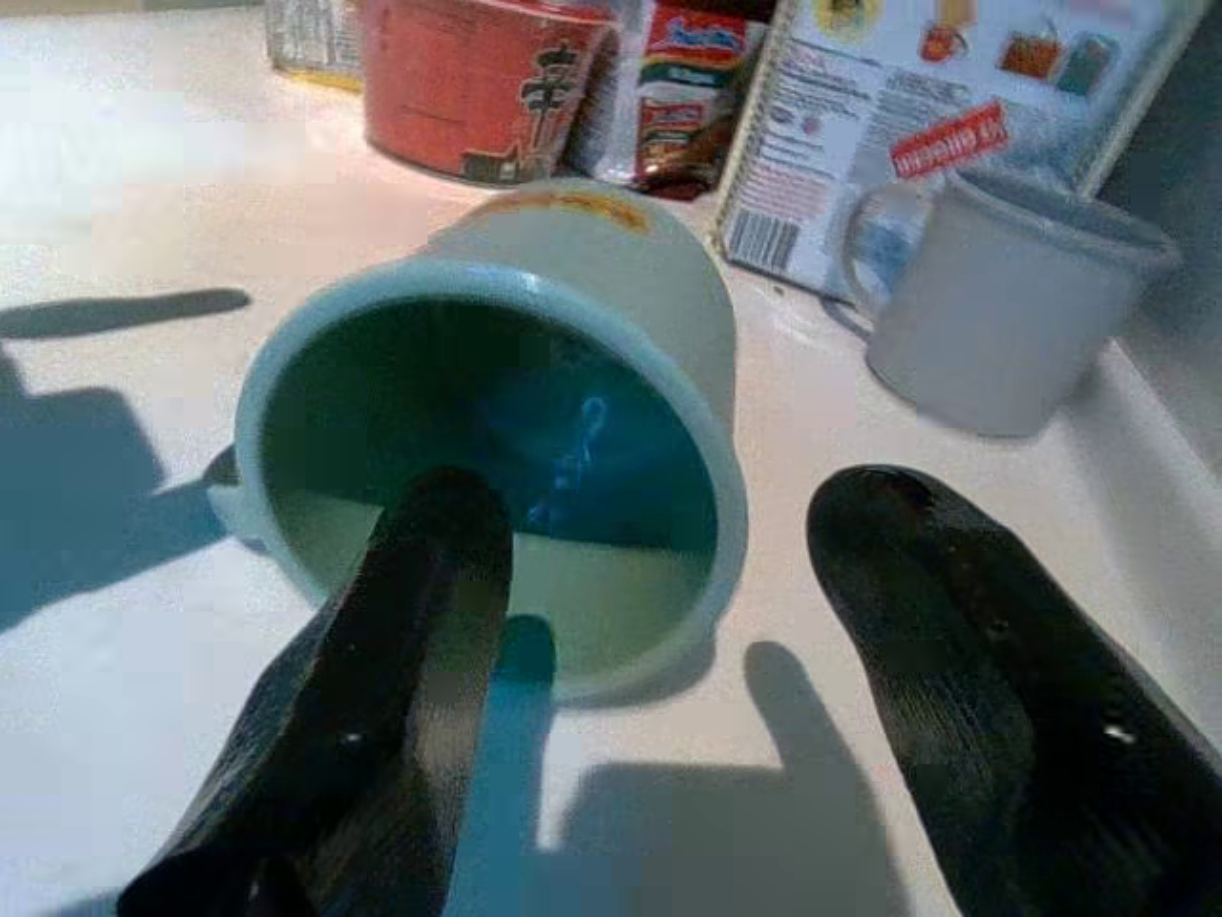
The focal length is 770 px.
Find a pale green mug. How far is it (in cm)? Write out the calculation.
Pixel: (531, 306)
Edges: (285, 322), (744, 507)
Span in the image = √((744 − 285)² + (507 − 322)²) = 495 px
Real span ≈ 6.9 cm
Distance from the camera = focal length × real span / span in the image = 770 × 6.9 / 495 = 10.7 cm
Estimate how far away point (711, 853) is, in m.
0.135
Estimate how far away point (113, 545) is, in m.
0.155
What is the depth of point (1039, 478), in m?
0.275
